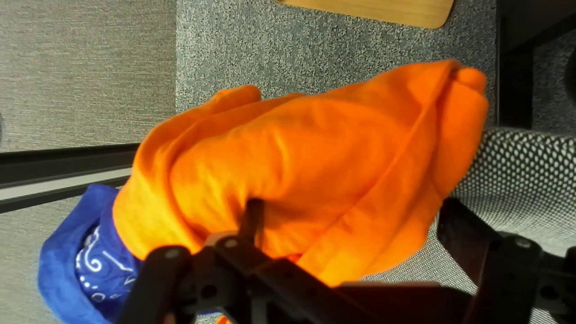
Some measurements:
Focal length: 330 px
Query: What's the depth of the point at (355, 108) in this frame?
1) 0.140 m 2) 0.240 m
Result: 1)
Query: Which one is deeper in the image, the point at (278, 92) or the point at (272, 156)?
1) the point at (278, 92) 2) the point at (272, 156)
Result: 1)
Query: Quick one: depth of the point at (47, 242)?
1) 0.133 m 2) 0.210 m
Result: 2)
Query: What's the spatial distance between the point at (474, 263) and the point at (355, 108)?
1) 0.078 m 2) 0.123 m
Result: 1)
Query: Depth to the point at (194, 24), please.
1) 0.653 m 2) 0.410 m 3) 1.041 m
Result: 3)
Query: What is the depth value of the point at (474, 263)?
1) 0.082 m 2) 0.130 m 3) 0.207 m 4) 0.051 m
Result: 2)
